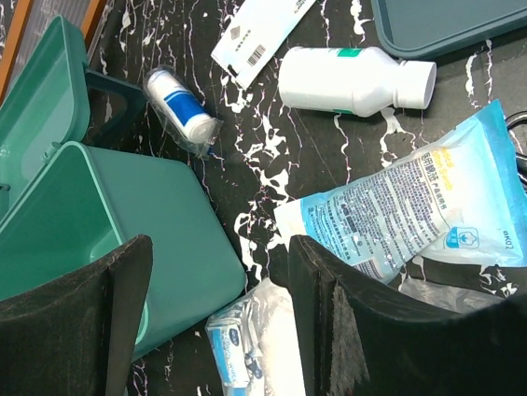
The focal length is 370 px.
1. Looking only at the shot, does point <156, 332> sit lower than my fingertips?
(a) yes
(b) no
(a) yes
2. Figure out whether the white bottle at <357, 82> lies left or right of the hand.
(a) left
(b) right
(b) right
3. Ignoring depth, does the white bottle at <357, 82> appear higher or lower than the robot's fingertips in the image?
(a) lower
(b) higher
(b) higher
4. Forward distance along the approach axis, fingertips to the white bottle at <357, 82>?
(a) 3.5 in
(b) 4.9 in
(b) 4.9 in
